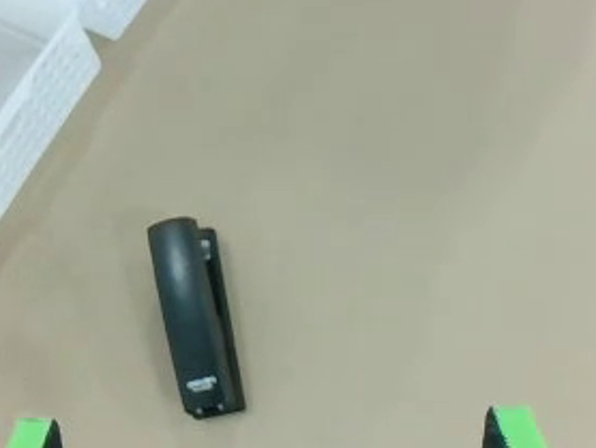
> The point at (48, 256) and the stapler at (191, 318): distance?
139 millimeters
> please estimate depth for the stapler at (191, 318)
438 millimeters
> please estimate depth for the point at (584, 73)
494 millimeters
